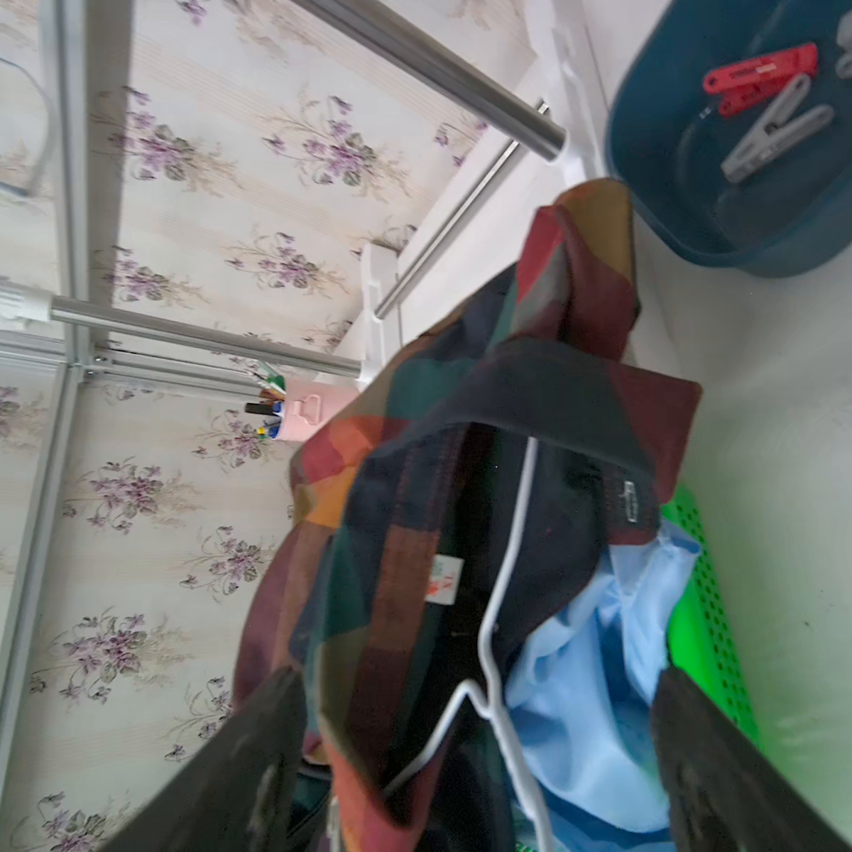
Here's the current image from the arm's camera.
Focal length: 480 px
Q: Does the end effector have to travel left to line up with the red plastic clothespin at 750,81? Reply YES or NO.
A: NO
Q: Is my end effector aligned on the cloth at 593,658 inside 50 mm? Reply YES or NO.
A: NO
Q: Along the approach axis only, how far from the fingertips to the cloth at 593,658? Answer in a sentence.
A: Counting only the direction the gripper points, the cloth at 593,658 is ahead of the jaw tips by 9 cm.
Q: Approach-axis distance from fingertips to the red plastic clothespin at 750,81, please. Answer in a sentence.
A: Projected onto the approach axis, the distance from the fingertips to the red plastic clothespin at 750,81 comes to 27 cm.
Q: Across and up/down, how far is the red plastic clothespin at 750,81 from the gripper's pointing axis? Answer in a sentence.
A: Move the gripper 16 cm to the right and 13 cm up.
